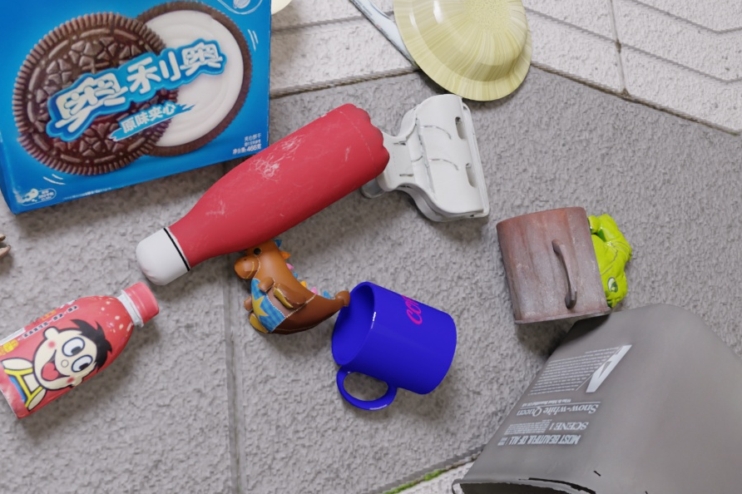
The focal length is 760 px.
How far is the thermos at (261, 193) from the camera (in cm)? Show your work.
Edges: (140, 268), (379, 130)
Actual size parallel to the image plane ≈ 24.5 cm
Apparent size = √((379 - 140)² + (268 - 130)²) = 276 px
Distance = focal length · actual size / apparent size = 760 · 24.5 / 276 = 67.5 cm
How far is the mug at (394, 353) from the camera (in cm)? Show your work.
Edges: (371, 282), (371, 409)
Actual size parallel to the image plane ≈ 11.6 cm
Apparent size = 409 - 282 = 127 px
Distance = focal length · actual size / apparent size = 760 · 11.6 / 127 = 69.4 cm
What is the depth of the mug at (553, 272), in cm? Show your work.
Edges: (541, 211), (563, 318)
Actual size parallel to the image plane ≈ 10.8 cm
Apparent size = √((563 - 541)² + (318 - 211)²) = 109 px
Distance = focal length · actual size / apparent size = 760 · 10.8 / 109 = 75.3 cm
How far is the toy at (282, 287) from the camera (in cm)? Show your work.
Edges: (243, 301), (349, 301)
Actual size parallel to the image plane ≈ 9.6 cm
Apparent size = 349 - 243 = 106 px
Distance = focal length · actual size / apparent size = 760 · 9.6 / 106 = 68.8 cm
